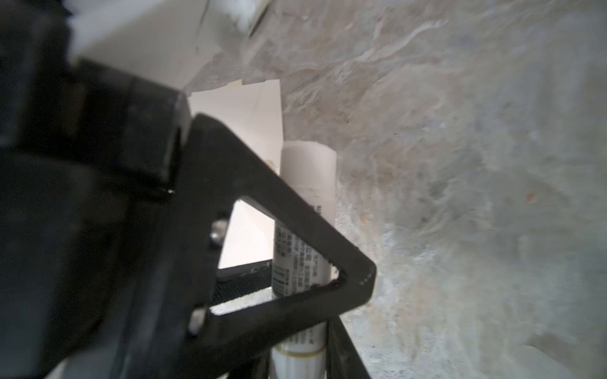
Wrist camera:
fingertip centering move for the white tube located at column 308, row 161 (cm; positive means left and up):
(-1, 6)
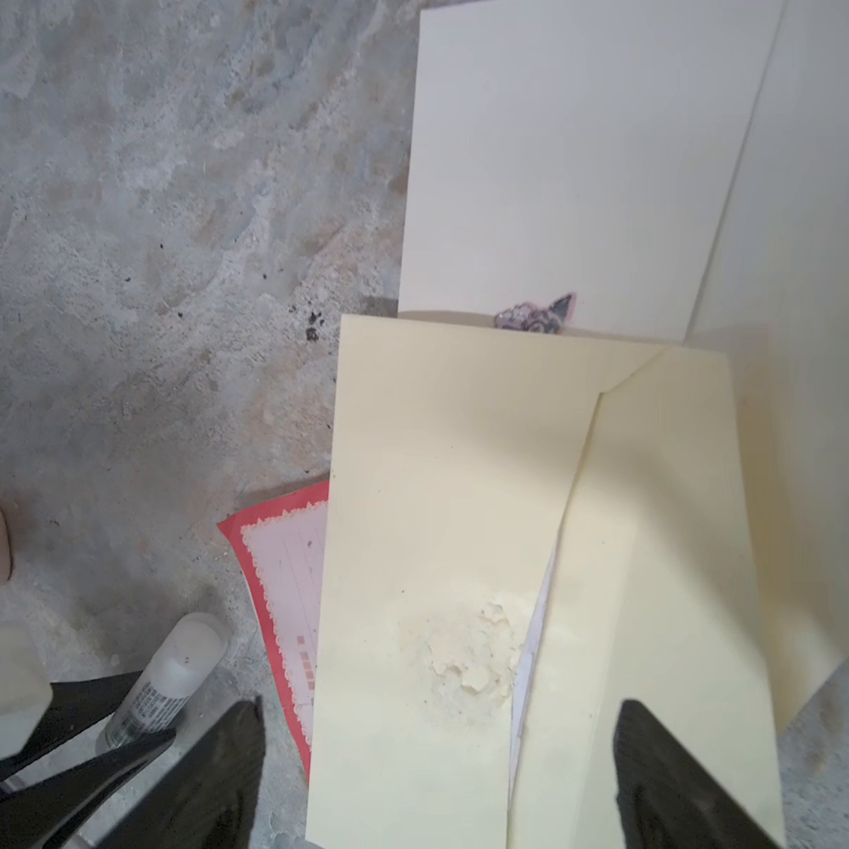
fingertip centering move for the pale yellow paper located at column 462, row 417 (cm; positive means left and up):
(-1, 2)
